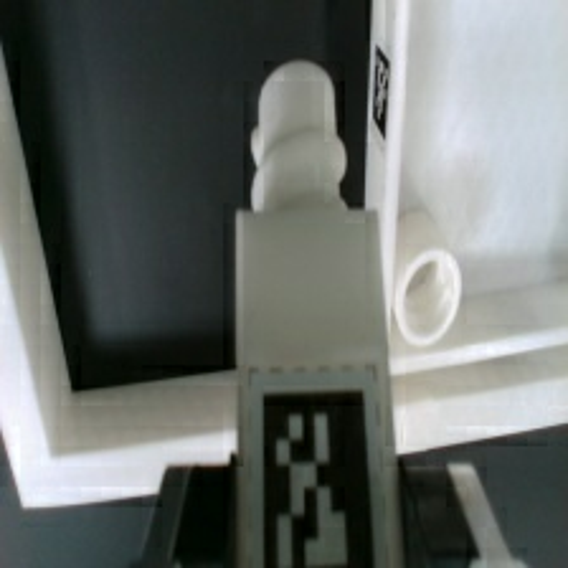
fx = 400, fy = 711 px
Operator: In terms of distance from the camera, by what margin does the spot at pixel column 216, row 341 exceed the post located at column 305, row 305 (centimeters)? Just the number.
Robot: 15.1
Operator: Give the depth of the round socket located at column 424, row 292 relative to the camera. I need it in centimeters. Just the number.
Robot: 21.4
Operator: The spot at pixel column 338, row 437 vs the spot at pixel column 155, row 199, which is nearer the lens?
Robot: spot at pixel column 338, row 437
